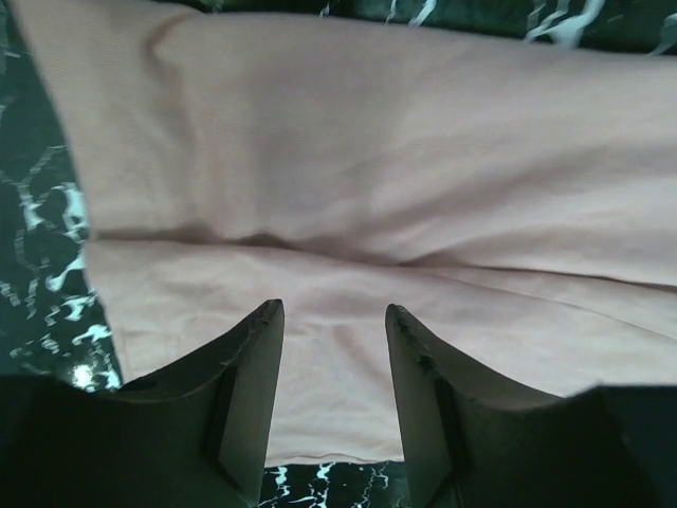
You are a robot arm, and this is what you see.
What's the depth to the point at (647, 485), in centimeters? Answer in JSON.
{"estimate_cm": 3.1}
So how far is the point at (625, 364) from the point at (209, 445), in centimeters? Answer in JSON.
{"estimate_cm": 29.5}
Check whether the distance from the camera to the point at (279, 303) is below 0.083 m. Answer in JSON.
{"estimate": false}
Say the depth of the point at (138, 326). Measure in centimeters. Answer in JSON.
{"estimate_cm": 20.0}
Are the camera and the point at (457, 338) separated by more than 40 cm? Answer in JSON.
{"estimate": false}
